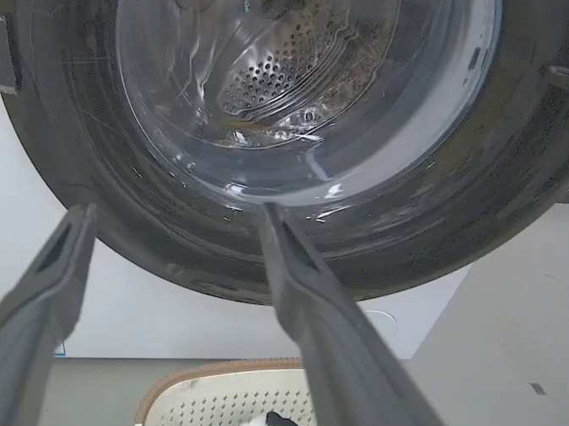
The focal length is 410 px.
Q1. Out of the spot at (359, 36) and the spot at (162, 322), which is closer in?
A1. spot at (359, 36)

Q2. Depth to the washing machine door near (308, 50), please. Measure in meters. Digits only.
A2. 0.436

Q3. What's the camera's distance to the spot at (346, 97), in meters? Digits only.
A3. 0.472

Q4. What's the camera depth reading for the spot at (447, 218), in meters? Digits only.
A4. 0.472

